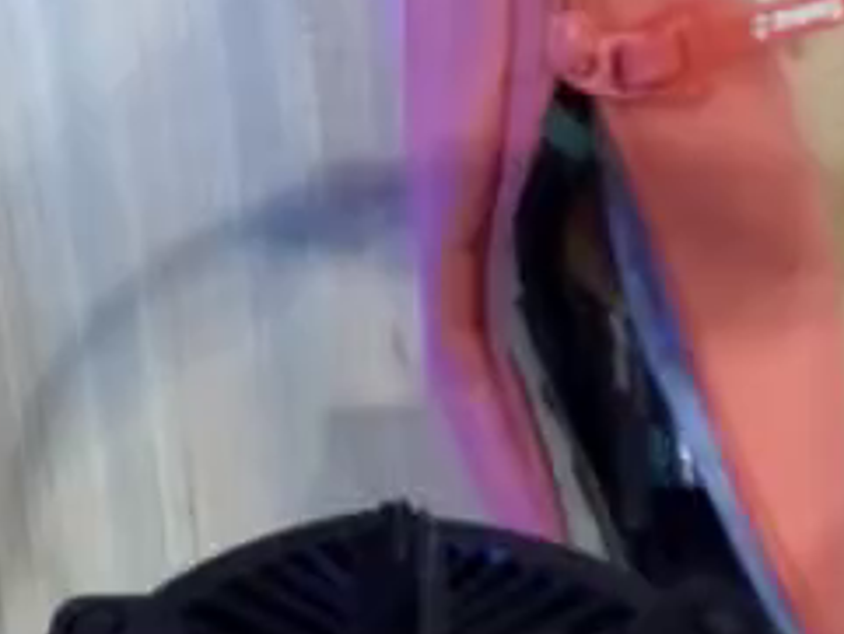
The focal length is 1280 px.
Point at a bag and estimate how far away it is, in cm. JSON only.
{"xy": [684, 162], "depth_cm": 25.2}
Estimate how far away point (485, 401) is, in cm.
27.1
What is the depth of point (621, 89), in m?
0.24
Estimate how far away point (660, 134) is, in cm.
24.9
